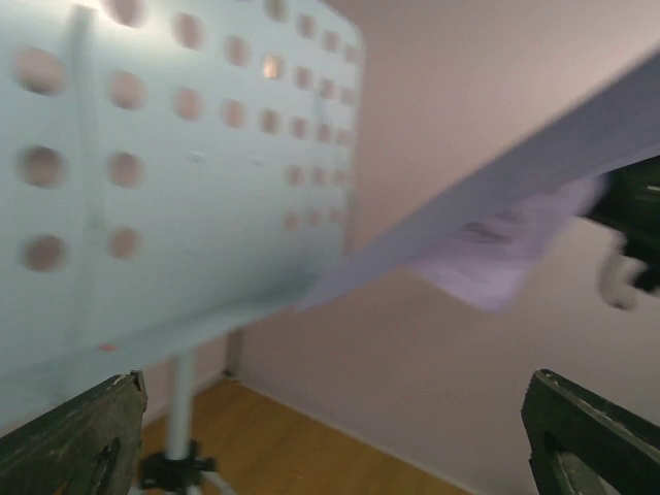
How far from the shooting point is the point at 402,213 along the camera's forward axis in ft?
2.600

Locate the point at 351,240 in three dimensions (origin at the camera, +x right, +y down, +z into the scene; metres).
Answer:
(0.047, -0.023, 0.847)

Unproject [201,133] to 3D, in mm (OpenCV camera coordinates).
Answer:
(-83, -77, 263)

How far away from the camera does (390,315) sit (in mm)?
831

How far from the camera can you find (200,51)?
25.0cm

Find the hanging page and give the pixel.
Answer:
(495, 217)

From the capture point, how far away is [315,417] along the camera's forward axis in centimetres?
89.4

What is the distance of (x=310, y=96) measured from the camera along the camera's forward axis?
386mm

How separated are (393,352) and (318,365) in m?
0.188

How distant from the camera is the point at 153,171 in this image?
0.759ft

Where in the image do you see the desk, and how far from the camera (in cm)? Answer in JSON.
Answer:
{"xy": [155, 186], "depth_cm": 23.4}

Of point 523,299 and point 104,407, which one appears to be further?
point 523,299

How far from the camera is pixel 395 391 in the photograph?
845mm

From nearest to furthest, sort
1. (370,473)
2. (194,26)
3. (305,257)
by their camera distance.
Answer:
1. (194,26)
2. (305,257)
3. (370,473)

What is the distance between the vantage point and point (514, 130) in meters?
0.686

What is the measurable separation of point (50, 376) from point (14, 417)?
0.078 feet

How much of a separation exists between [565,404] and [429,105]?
0.742 m

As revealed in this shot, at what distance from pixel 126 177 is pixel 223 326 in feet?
0.423

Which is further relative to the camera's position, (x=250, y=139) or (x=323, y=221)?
(x=323, y=221)
